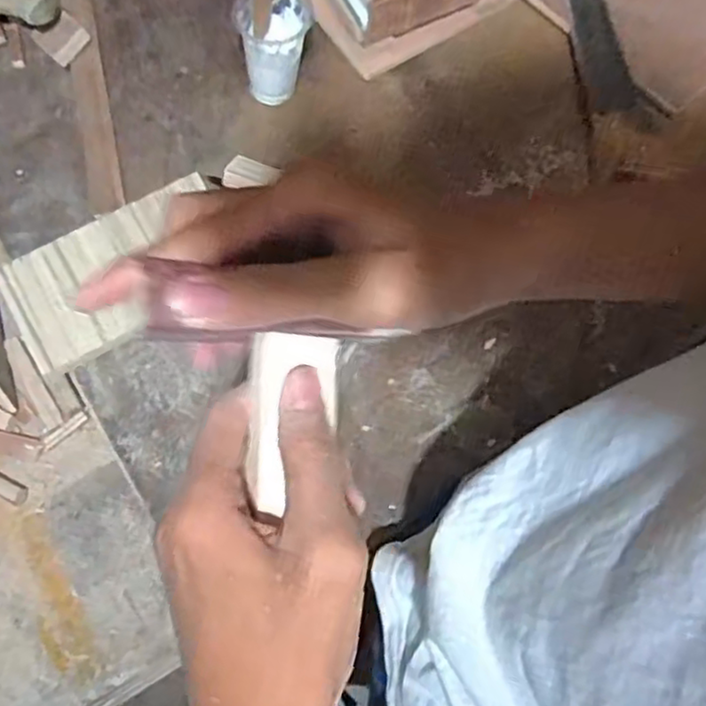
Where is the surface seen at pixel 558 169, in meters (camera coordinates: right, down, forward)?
(0.189, -0.173, 0.680)

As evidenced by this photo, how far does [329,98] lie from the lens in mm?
688

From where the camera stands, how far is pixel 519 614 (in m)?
0.35

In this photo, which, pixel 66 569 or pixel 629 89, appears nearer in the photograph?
pixel 66 569

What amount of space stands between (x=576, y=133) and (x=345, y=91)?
8.87 inches

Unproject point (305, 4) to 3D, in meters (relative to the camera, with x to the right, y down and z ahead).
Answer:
(-0.046, -0.315, 0.627)

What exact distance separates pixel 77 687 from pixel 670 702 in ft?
1.53

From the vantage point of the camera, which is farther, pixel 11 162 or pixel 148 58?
pixel 148 58

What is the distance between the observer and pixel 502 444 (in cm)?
59.3

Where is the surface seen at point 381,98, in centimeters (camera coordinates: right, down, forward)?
(2.4, -25.1, 68.9)

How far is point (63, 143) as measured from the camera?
0.64 meters

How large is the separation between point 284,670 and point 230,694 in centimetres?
1.9

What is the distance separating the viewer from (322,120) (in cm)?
68.1

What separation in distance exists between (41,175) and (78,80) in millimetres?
112

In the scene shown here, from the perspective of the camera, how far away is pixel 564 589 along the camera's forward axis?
0.33 metres

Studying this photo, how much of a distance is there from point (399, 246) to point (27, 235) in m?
0.51

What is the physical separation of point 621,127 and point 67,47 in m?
0.55

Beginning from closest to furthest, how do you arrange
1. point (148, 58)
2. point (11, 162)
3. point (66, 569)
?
point (66, 569) < point (11, 162) < point (148, 58)

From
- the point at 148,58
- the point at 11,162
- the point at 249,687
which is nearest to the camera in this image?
the point at 249,687

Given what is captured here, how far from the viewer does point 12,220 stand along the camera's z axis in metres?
0.61

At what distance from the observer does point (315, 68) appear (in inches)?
27.51

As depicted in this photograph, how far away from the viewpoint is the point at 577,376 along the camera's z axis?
624mm

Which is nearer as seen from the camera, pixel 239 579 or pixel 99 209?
pixel 239 579
